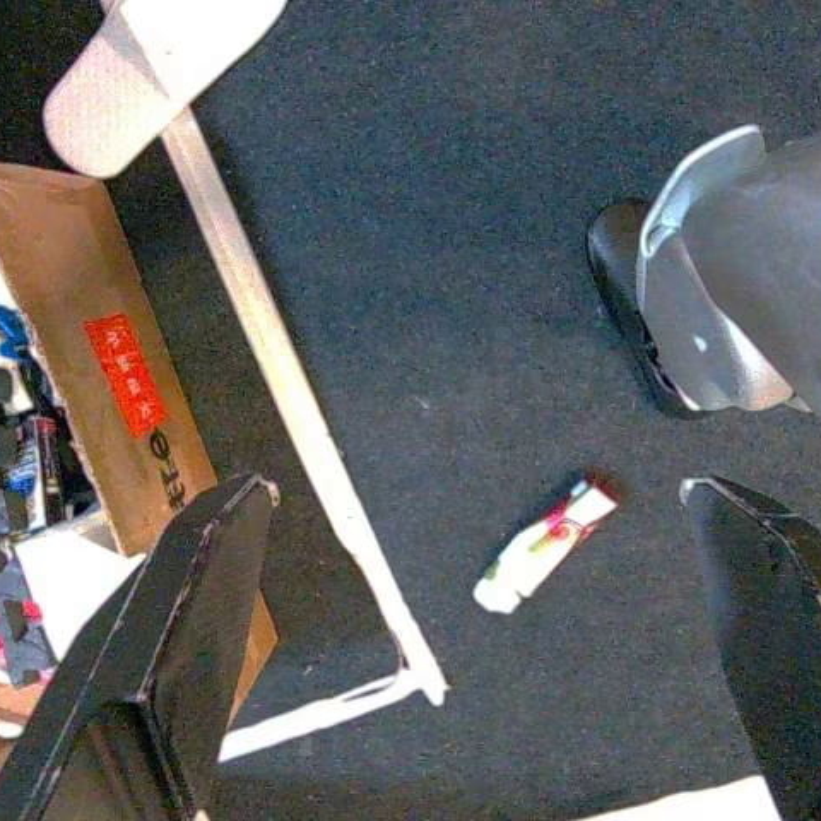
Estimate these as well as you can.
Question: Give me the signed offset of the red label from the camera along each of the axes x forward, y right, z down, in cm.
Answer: (52.9, -24.2, -6.0)

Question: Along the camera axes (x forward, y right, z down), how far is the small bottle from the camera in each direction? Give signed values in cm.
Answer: (61.9, 9.6, 11.8)

